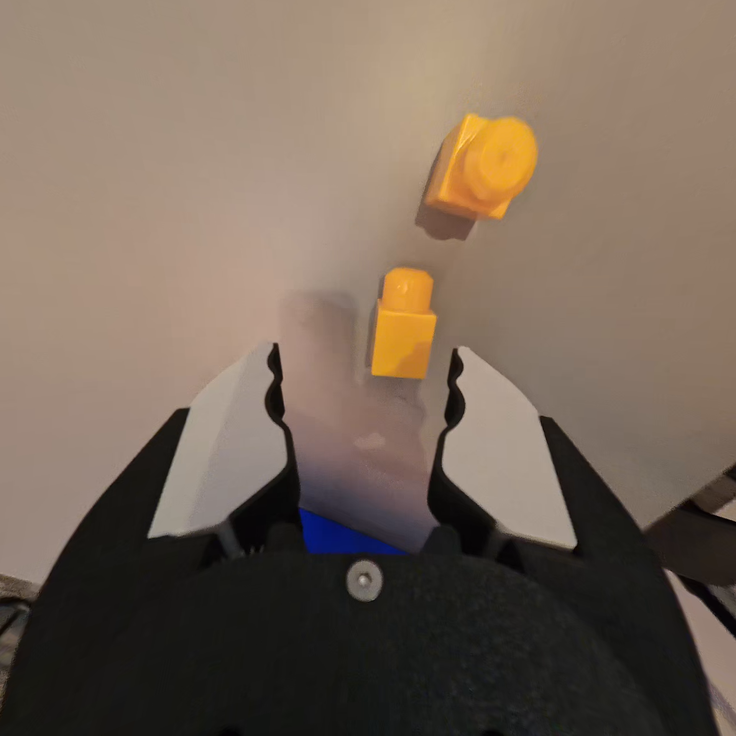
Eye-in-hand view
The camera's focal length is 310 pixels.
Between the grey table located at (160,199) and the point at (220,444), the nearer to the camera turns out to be the point at (220,444).
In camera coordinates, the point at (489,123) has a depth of 4 in.
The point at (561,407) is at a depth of 9 in.
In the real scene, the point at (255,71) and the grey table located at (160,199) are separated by 3 in, point to point.
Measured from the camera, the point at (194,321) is 8 in away.
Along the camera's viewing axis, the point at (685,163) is 6 in out.
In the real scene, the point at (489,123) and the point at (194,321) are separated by 7 in, point to point.
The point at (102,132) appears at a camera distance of 6 in.
